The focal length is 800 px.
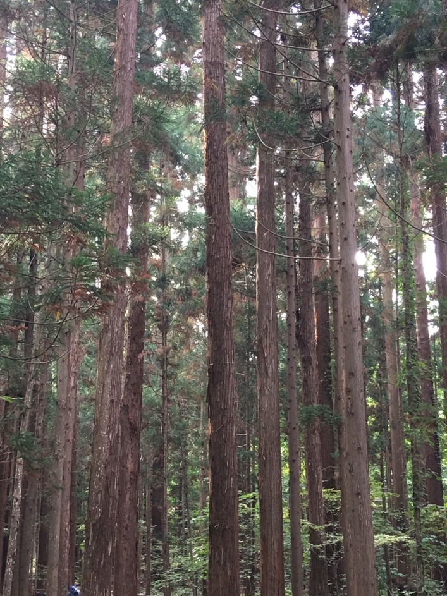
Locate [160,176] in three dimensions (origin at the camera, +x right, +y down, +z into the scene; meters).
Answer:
(-1.82, -3.57, 23.39)

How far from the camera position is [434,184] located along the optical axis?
7954 millimetres

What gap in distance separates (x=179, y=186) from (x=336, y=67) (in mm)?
14725

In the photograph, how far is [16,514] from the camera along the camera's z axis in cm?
1311

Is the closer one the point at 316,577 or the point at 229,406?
the point at 229,406

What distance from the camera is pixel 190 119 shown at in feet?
80.6

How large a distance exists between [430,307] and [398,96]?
24.0 ft

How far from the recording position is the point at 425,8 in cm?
1550

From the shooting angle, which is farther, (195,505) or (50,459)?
(195,505)

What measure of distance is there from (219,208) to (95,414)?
4.71 metres

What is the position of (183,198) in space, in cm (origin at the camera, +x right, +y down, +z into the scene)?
(-144, -362, 2910)

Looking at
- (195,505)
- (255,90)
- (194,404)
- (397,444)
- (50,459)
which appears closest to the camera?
(50,459)

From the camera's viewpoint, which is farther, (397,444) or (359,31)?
(397,444)

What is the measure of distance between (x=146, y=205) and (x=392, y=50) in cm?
773

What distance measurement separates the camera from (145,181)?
18427mm

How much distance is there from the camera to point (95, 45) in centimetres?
1506

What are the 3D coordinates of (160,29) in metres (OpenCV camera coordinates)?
(-1.45, -6.19, 18.40)

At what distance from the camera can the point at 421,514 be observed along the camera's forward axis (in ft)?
57.8

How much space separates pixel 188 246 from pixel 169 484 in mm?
15932

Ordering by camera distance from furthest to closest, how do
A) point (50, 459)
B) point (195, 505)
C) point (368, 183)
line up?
point (195, 505) → point (368, 183) → point (50, 459)

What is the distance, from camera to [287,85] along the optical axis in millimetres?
15990

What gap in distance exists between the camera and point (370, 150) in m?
22.9

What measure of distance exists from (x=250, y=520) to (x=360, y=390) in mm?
18892
